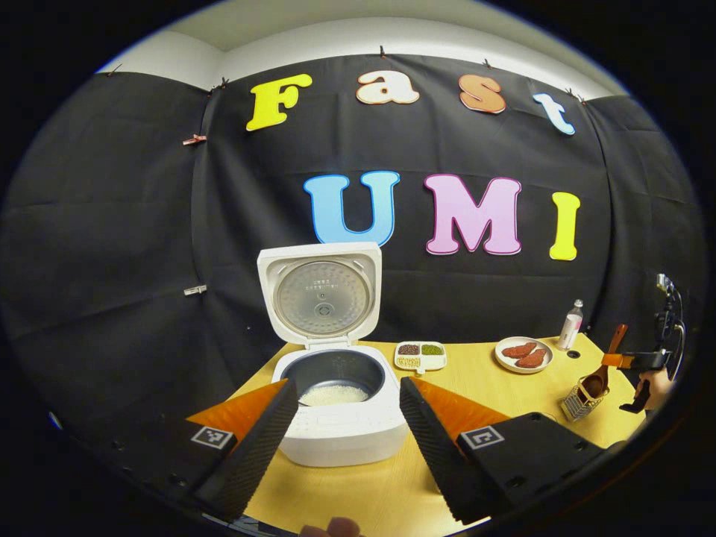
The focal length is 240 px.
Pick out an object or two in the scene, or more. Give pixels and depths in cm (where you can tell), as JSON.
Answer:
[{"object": "wooden table", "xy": [500, 395], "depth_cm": 42.7}, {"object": "white rice cooker", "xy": [344, 429], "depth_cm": 25.2}, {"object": "wooden spoon", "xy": [601, 365]}, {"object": "metal chopstick holder", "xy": [579, 404]}, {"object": "bottle", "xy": [570, 324]}]

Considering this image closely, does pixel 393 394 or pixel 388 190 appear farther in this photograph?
pixel 388 190

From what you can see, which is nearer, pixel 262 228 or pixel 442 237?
pixel 442 237

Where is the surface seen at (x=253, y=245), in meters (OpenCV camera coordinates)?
(-0.394, -0.100, 0.842)

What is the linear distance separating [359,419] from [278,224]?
0.75m

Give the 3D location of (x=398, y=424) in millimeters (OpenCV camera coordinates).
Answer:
(60, 241, 260)

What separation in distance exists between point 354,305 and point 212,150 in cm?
94.4

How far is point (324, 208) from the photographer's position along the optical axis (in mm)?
784

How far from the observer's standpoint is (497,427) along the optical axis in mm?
64

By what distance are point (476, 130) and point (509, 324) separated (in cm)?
81.9

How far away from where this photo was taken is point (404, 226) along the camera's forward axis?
2.488 feet

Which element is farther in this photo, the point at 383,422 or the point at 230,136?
the point at 230,136

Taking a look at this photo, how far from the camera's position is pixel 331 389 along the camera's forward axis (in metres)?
0.46

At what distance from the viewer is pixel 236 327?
0.92m

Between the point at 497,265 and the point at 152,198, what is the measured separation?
4.181 feet

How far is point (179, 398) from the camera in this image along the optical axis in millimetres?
636

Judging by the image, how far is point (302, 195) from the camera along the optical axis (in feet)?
2.57

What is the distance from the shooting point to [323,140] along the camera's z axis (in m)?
0.73
